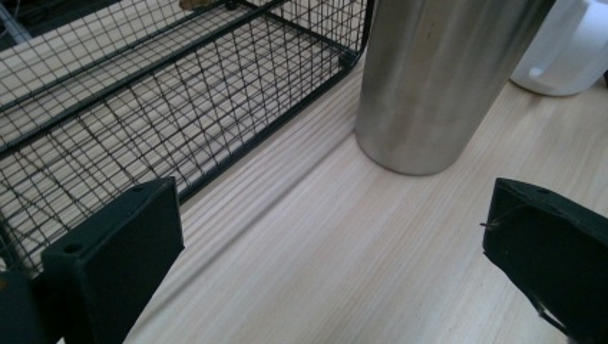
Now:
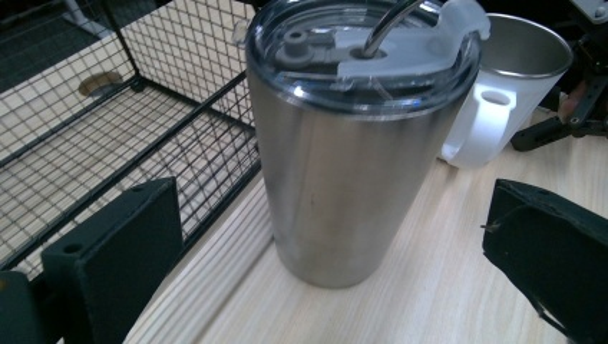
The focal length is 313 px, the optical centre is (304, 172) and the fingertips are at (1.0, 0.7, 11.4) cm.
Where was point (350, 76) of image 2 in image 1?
out of view
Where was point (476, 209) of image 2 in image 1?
[558, 134]
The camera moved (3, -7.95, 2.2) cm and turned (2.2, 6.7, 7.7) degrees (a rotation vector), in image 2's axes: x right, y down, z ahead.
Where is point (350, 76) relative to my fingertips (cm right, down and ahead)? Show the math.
In image 1: out of view, so can't triangulate
Depth: about 11.3 cm
Right of the camera = (x - centre x) * depth / focal length = (350 - 304) * 11.3 / 313 = 1.7 cm
Down from the camera = (y - centre y) * depth / focal length = (76 - 172) * 11.3 / 313 = -3.5 cm
From the fingertips = (right, down, depth) - fingertips = (1.7, -3.5, 11.3) - (1.0, 0.7, 11.4) = (0.7, -4.2, -0.1) cm
Between the fingers? no
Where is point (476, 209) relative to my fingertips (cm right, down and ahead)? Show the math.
In image 1: (558, 134)
Lens distortion: small
With the camera's turn undone = (558, 134) rotated by (-2.2, -6.7, -7.7) degrees = (495, 120)
Disparity in y = 120 - 209 = -89 px
Pixels from centre = 120 - 172 = -52 px
Depth = (focal length * move down - pixels from centre * move ahead) / disparity = (313 * (-7.95) - (-52) * 2.2) / (-89) = (-2488.35 - (-114.4)) / (-89) = -2373.95 / (-89) = 26.7 cm
Right of the camera: about 14.9 cm
Down from the camera: about 3.2 cm
From the fingertips = (right, down, depth) - fingertips = (14.9, 3.2, 26.7) - (1.0, 0.7, 11.4) = (13.9, 2.5, 15.3) cm
Between the fingers? no
